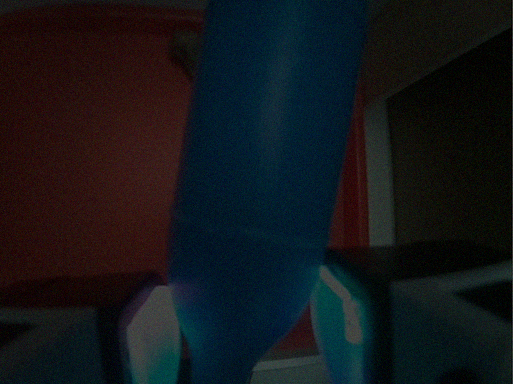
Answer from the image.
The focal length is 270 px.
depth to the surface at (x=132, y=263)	23.0 centimeters.
